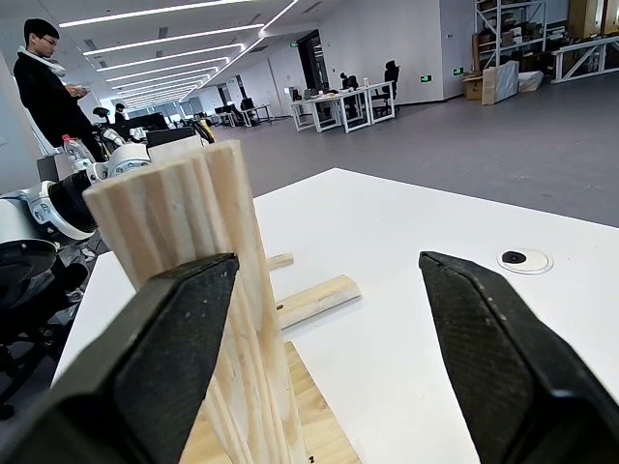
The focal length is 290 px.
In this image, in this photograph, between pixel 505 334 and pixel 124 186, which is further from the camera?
pixel 124 186

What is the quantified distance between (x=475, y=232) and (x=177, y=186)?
0.449m

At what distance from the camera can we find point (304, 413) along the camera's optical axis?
0.233 meters

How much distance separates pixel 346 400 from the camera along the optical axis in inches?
10.49

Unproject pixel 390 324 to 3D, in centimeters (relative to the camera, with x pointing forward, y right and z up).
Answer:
(33.2, 7.8, -8.9)

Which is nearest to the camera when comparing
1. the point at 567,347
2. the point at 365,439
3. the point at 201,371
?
the point at 567,347

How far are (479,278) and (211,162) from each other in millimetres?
84

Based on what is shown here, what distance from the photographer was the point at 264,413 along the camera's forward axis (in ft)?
0.435

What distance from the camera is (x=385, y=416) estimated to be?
0.247 m

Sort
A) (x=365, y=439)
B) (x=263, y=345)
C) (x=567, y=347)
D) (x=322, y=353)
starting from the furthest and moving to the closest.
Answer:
(x=322, y=353), (x=365, y=439), (x=263, y=345), (x=567, y=347)

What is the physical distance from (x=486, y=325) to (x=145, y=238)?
3.77 inches

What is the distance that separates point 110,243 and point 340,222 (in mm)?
516

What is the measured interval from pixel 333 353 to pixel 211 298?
259 mm

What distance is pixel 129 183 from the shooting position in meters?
0.086

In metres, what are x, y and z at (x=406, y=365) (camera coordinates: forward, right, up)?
(0.282, 0.081, -0.115)

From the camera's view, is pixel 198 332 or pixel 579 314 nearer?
pixel 198 332

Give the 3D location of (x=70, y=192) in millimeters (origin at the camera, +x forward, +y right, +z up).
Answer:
(318, -272, 57)

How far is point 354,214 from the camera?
61.3 centimetres

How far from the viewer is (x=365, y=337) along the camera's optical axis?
32.4 centimetres

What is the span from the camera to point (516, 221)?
1.456 ft

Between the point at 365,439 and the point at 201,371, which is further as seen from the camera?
the point at 365,439

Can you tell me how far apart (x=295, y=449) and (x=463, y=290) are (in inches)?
5.70

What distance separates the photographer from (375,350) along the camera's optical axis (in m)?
0.306
